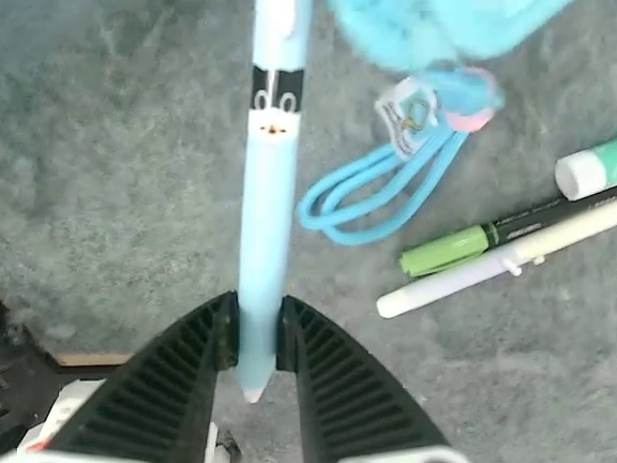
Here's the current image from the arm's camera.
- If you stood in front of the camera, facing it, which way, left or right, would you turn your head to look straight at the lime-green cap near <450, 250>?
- left
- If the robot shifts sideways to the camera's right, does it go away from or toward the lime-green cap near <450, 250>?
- toward
